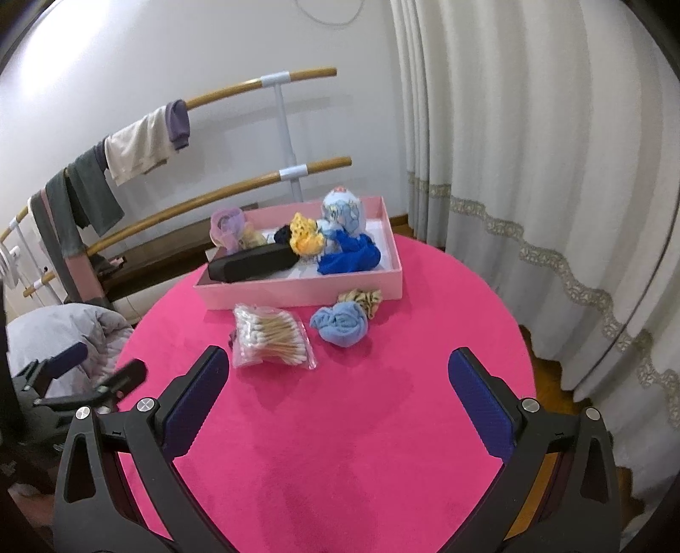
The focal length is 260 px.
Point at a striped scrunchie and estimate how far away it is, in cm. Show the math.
Pixel: (361, 298)
Edge pixels: (349, 291), (378, 307)
Span in pixels = √((378 − 349)² + (307 − 291)²) = 33 px
Actual span ≈ 3.9 cm
Distance from the camera = focal length × actual span / span in pixels = 260 × 3.9 / 33 = 30.7 cm
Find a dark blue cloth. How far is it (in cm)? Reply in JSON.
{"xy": [349, 258], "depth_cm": 35.6}
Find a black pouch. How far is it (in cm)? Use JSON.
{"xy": [251, 264], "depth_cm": 35.4}
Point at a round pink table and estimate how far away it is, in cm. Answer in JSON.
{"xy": [361, 417], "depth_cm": 22.0}
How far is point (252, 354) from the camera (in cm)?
24.1
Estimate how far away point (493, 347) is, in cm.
25.3
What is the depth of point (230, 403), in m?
0.241
